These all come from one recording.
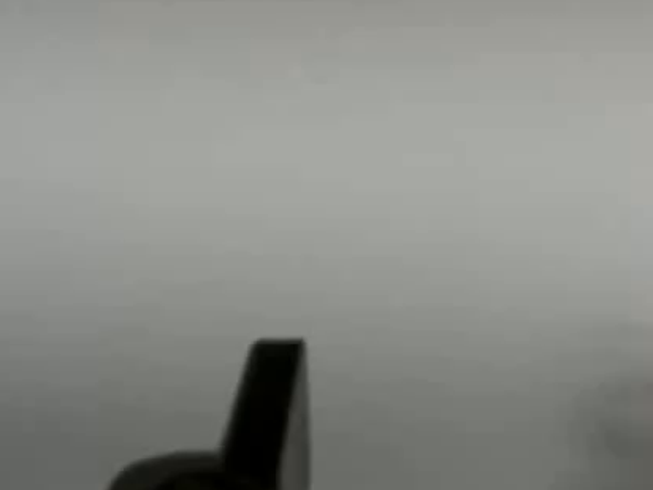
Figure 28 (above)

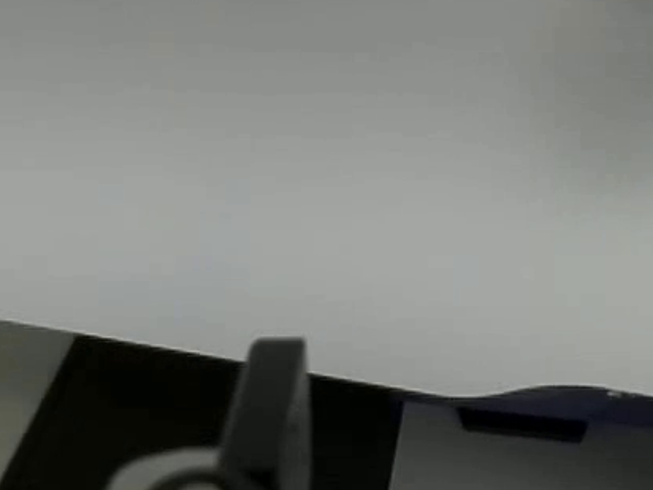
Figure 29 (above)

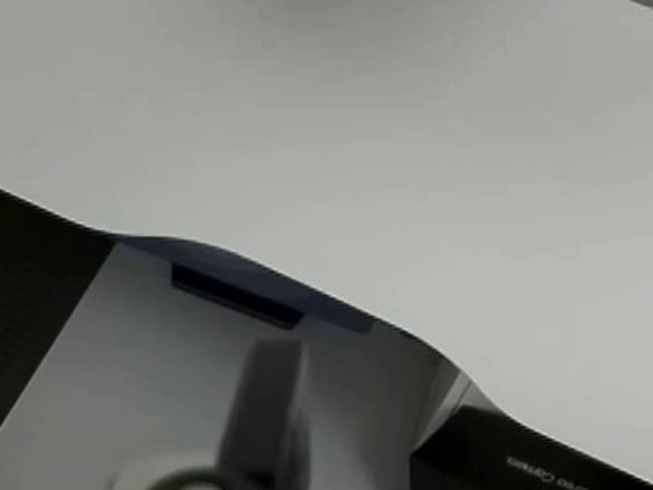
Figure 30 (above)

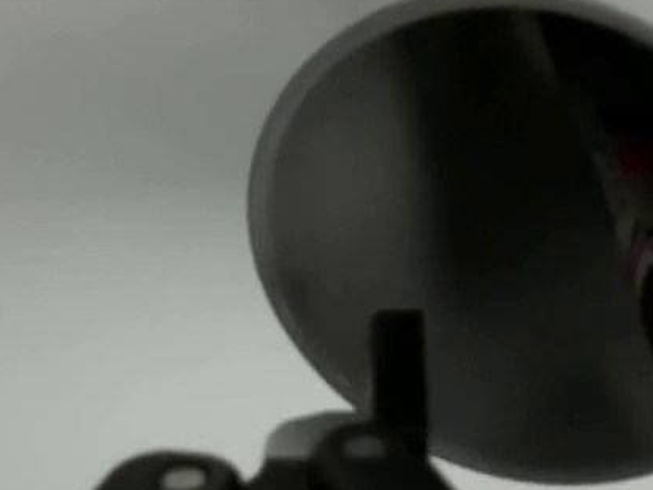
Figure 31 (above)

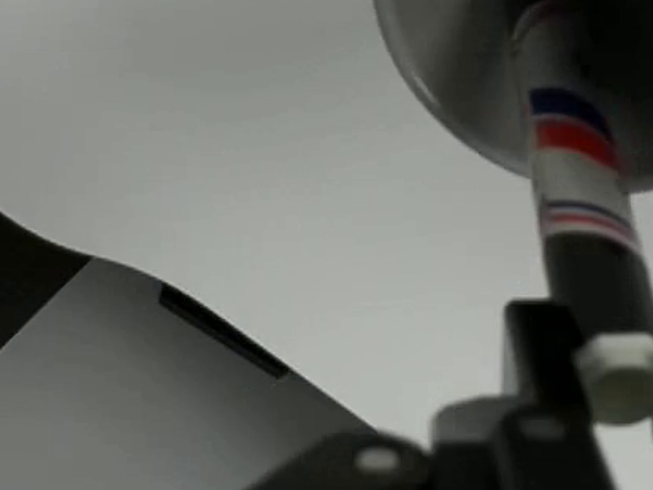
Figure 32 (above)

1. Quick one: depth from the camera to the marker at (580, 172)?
~17.9 centimeters.
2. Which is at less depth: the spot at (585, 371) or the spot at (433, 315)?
The spot at (585, 371).
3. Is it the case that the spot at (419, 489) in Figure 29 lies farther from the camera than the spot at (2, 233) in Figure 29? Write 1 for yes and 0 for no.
1
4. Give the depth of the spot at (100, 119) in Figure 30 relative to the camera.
~58.8 centimeters.
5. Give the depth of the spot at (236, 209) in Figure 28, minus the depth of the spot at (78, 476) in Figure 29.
-28.3 centimeters.
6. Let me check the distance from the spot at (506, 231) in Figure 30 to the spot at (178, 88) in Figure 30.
~17.3 centimeters.
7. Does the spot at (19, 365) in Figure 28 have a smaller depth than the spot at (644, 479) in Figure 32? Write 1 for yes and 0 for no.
0
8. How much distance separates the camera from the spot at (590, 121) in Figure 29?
~57.7 centimeters.
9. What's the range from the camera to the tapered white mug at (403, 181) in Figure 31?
~21.8 centimeters.
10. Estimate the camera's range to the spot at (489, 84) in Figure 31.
~25.4 centimeters.
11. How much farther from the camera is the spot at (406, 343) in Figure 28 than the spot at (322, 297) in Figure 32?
27.1 centimeters.
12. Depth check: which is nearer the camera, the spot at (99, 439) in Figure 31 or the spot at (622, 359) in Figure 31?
The spot at (622, 359) in Figure 31.
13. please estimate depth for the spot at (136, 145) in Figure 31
~35.1 centimeters.
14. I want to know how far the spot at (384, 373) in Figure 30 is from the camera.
~104.0 centimeters.
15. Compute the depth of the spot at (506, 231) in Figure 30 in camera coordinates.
~56.7 centimeters.
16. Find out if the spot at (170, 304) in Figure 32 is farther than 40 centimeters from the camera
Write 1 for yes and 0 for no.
1
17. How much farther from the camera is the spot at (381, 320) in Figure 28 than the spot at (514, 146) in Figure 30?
20.7 centimeters.
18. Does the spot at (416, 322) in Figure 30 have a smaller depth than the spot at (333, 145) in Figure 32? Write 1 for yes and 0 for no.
0
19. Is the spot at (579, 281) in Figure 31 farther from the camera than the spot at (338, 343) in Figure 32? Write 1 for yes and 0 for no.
0
